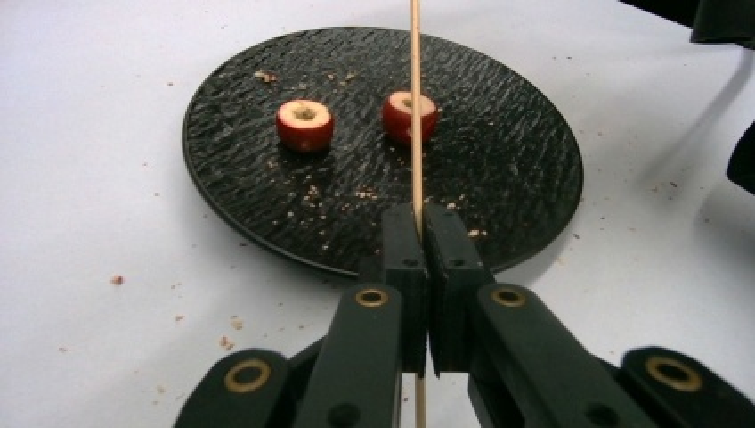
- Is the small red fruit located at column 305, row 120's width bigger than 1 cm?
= Yes
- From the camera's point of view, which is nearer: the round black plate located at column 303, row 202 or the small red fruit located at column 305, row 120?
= round black plate
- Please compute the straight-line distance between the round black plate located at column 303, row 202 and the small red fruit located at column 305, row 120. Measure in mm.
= 53
